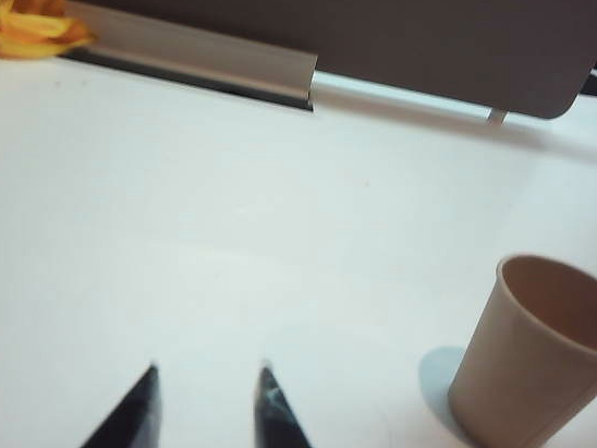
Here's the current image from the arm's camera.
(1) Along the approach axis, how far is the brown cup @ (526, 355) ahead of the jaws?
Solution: approximately 4.1 in
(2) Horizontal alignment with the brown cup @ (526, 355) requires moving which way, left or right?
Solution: right
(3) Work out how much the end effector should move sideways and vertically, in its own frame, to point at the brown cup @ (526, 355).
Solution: right 5.3 in, then down 4.1 in
